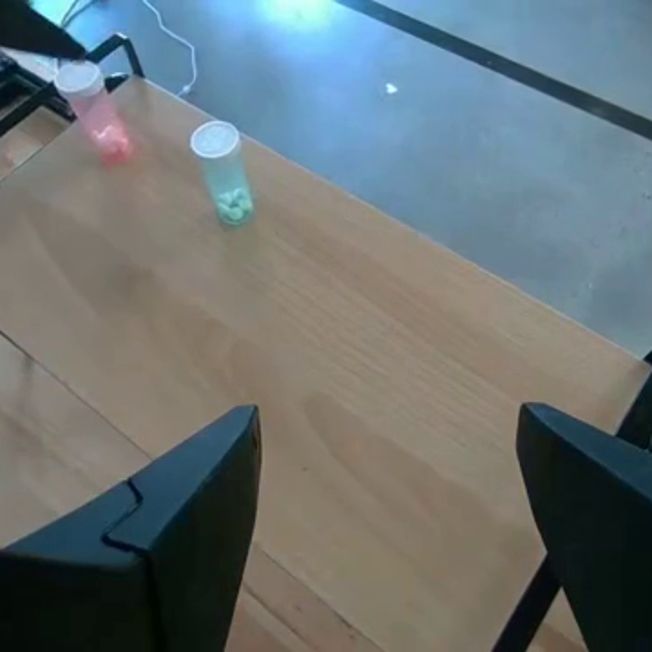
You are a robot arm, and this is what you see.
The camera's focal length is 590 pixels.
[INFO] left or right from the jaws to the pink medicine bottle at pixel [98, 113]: Left.
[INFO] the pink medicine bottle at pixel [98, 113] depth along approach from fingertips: 29.1 cm.
